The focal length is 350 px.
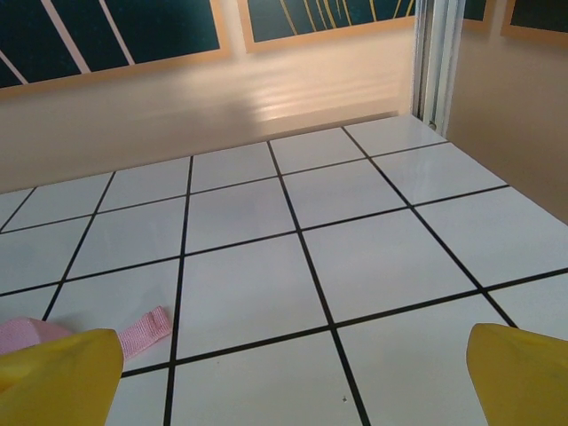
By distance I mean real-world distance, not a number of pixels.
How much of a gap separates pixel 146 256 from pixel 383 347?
0.668 feet

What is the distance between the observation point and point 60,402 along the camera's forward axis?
0.071m

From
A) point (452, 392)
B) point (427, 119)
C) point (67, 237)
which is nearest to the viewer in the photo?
point (452, 392)

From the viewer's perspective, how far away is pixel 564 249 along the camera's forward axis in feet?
0.795

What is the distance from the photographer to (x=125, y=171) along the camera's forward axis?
44.1cm

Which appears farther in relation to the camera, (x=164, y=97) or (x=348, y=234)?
(x=164, y=97)

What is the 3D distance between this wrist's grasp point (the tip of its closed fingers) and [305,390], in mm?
111

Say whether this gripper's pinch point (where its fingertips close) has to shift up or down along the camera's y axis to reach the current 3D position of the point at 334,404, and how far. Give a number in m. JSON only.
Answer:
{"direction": "down", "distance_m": 0.062}

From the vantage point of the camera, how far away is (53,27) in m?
0.388

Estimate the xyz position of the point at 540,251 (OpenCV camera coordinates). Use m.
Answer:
(0.181, 0.024, 0.244)

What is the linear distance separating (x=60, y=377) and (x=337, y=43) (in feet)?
1.532

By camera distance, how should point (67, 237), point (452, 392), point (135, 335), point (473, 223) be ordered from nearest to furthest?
point (452, 392) → point (135, 335) → point (473, 223) → point (67, 237)

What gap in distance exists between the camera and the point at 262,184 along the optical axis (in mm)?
369

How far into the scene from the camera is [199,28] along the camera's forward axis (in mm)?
412

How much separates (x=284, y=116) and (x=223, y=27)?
0.133 metres

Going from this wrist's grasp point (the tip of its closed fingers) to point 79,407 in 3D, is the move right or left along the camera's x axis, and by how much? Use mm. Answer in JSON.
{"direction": "left", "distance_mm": 48}

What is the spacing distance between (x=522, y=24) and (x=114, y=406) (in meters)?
0.461

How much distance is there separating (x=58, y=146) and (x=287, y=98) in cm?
30.8

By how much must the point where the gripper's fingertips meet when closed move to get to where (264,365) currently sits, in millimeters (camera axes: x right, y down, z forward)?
(-13, 51, 109)

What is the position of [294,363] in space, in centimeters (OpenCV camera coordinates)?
(0.6, 8.4, 20.0)

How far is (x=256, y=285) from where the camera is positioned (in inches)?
10.00

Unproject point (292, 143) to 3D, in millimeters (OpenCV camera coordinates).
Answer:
(11, -92, 442)

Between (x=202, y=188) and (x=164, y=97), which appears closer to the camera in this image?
(x=202, y=188)

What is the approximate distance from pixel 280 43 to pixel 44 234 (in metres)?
0.342

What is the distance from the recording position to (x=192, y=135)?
475 mm

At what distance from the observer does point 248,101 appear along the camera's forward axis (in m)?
0.465

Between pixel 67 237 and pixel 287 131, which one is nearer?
pixel 67 237
